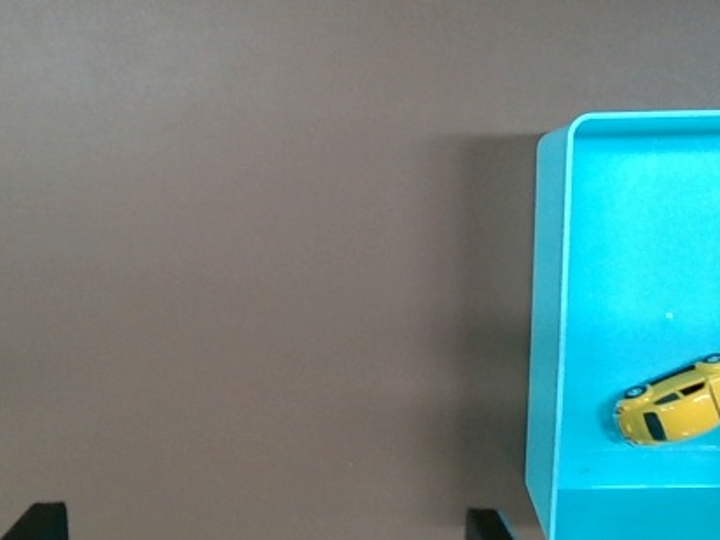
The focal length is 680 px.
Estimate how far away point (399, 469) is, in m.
0.58
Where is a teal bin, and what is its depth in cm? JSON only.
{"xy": [699, 231], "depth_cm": 53.6}
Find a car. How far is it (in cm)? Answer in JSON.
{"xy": [684, 404], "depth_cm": 52.7}
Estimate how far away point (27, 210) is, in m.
0.55
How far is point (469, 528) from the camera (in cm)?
14.2
